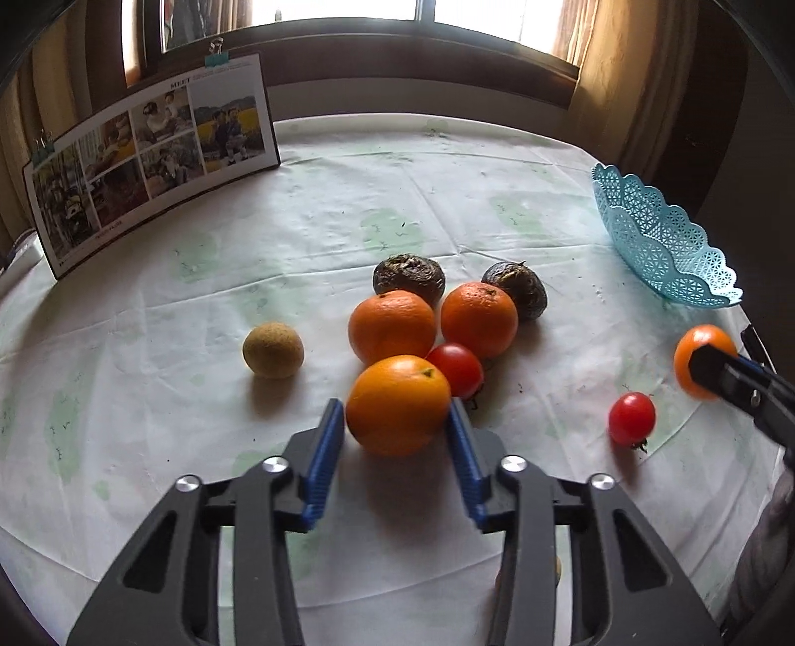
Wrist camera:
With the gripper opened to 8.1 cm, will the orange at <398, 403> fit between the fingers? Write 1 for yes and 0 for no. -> 1
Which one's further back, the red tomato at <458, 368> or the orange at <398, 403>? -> The red tomato is the farther one.
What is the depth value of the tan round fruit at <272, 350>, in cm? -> About 12.7 cm from the camera.
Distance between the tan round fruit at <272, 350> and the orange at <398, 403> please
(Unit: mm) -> ~62 mm
